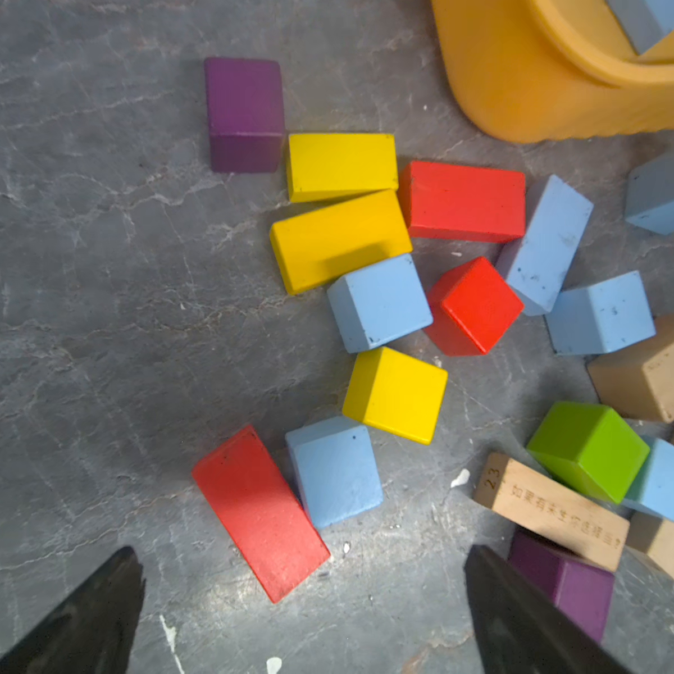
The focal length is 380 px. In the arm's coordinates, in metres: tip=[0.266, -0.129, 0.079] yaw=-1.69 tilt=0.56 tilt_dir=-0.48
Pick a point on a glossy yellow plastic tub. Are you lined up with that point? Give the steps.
Glossy yellow plastic tub: pixel (547, 71)
Spot straight below the gripper: (272, 481)
Error right in the picture ≈ 0.101 m
Error up in the picture ≈ 0.147 m
Picture right, in the arm's axes = (cos(yaw), sin(yaw)) = (cos(-1.69), sin(-1.69)) = (-0.119, -0.993)
Picture up, in the arm's axes = (-sin(yaw), cos(yaw)) = (0.993, -0.119)
Move = error right * picture right + error up * picture up = 0.101 * (-0.119, -0.993) + 0.147 * (0.993, -0.119) = (0.134, -0.118) m
Goal = tip + move = (0.266, -0.129) + (0.134, -0.118) = (0.400, -0.247) m
Distance to move = sqrt(0.134^2 + (-0.118)^2) = 0.179 m
Lined up (within 0.02 m)? 0.179 >= 0.02, so no
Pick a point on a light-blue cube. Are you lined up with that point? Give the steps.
Light-blue cube: pixel (337, 476)
Spot straight below the gripper: (272, 481)
Error right in the picture ≈ 0.023 m
Error up in the picture ≈ 0.004 m
Picture right, in the arm's axes = (cos(yaw), sin(yaw)) = (cos(-1.69), sin(-1.69)) = (-0.119, -0.993)
Picture up, in the arm's axes = (-sin(yaw), cos(yaw)) = (0.993, -0.119)
Move = error right * picture right + error up * picture up = 0.023 * (-0.119, -0.993) + 0.004 * (0.993, -0.119) = (0.001, -0.023) m
Goal = tip + move = (0.266, -0.129) + (0.001, -0.023) = (0.267, -0.152) m
Distance to move = sqrt(0.001^2 + (-0.023)^2) = 0.023 m
Lined up (within 0.02 m)? 0.023 >= 0.02, so no
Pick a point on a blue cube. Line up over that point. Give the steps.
Blue cube: pixel (599, 319)
Spot straight below the gripper: (272, 481)
Error right in the picture ≈ 0.148 m
Error up in the picture ≈ 0.061 m
Picture right, in the arm's axes = (cos(yaw), sin(yaw)) = (cos(-1.69), sin(-1.69)) = (-0.119, -0.993)
Picture up, in the arm's axes = (-sin(yaw), cos(yaw)) = (0.993, -0.119)
Move = error right * picture right + error up * picture up = 0.148 * (-0.119, -0.993) + 0.061 * (0.993, -0.119) = (0.043, -0.154) m
Goal = tip + move = (0.266, -0.129) + (0.043, -0.154) = (0.309, -0.283) m
Distance to move = sqrt(0.043^2 + (-0.154)^2) = 0.160 m
Lined up to begin with (within 0.02 m)? 0.160 >= 0.02, so no
